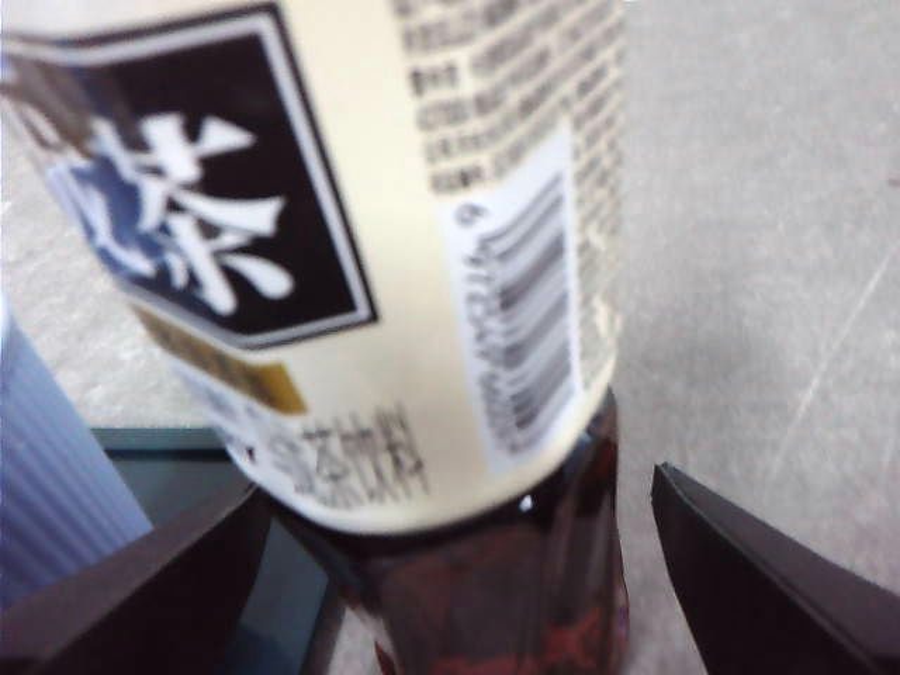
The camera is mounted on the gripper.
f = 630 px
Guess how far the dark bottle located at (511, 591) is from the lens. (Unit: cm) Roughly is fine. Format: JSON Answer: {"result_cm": 9}
